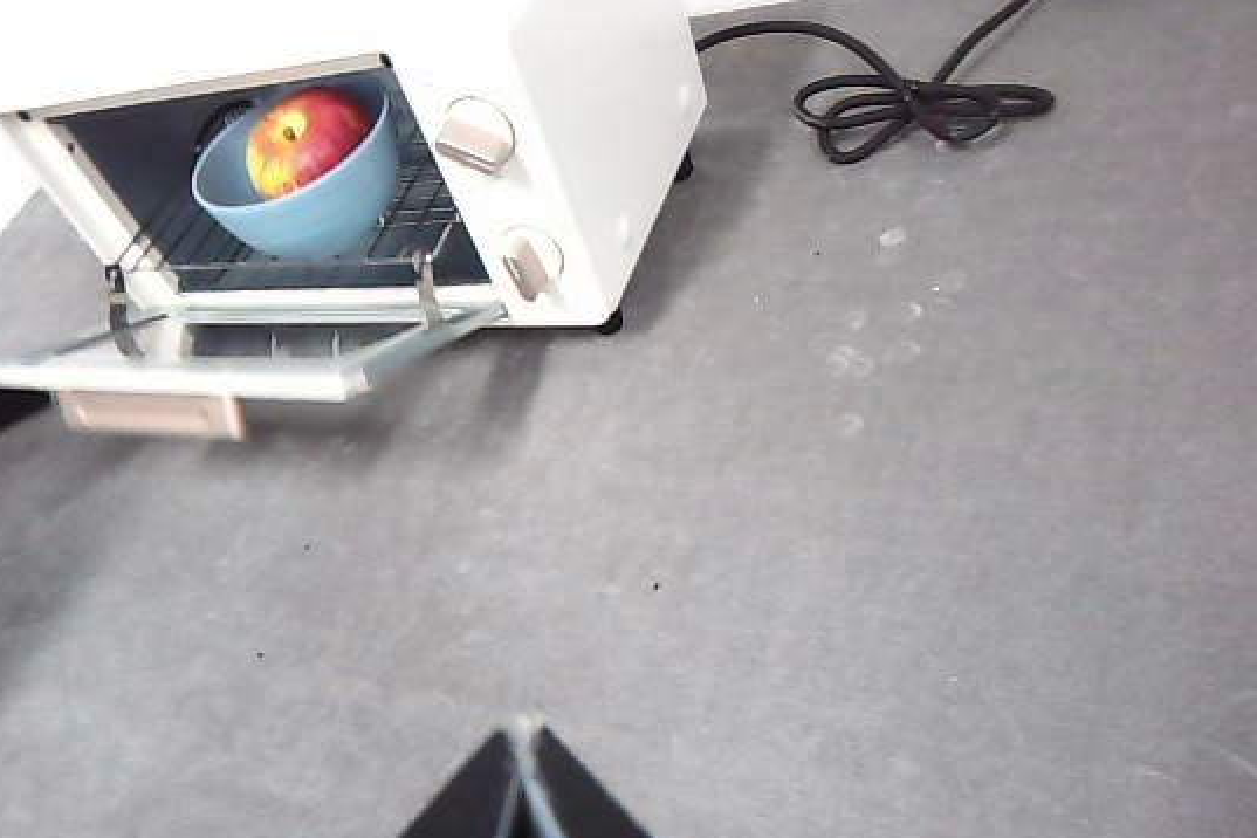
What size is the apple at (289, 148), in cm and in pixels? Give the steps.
Actual size ≈ 7.0 cm
Opposite edges: (252, 180), (352, 96)
Size in the image = √((352 - 252)² + (180 - 96)²) = 131 px
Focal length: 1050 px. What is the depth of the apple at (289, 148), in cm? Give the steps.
Depth = focal length · actual size / size in the image = 1050 · 7.0 / 131 = 56.1 cm
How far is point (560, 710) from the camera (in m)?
0.48
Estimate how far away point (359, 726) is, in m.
0.52
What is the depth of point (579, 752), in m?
0.47
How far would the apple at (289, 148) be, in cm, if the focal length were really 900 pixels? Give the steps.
Depth = focal length · actual size / size in the image = 900 · 7.0 / 131 = 48.1 cm
